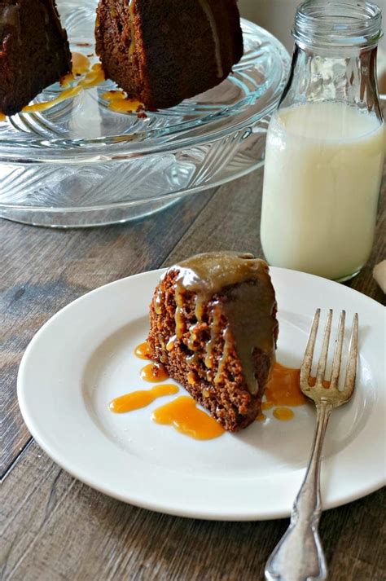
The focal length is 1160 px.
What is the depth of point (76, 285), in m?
0.66
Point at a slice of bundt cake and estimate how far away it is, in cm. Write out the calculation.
Position in the image: (217, 332)
Edges: (204, 254), (232, 430)
Apparent size = √((232 - 204)² + (430 - 254)²) = 178 px
True size ≈ 8.2 cm
Depth = focal length × true size / apparent size = 1160 × 8.2 / 178 = 53.4 cm
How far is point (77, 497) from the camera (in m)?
0.51
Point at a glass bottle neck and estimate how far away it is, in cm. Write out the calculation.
Position in the image: (333, 79)
Edges: (289, 77), (376, 81)
Apparent size = √((376 - 289)² + (81 - 77)²) = 87 px
True size ≈ 4.7 cm
Depth = focal length × true size / apparent size = 1160 × 4.7 / 87 = 62.7 cm
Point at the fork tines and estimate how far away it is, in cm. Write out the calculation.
Position in the image: (336, 354)
Edges: (330, 388), (331, 309)
Apparent size = √((331 - 330)² + (388 - 309)²) = 79 px
True size ≈ 3.8 cm
Depth = focal length × true size / apparent size = 1160 × 3.8 / 79 = 55.8 cm
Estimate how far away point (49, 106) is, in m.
0.73
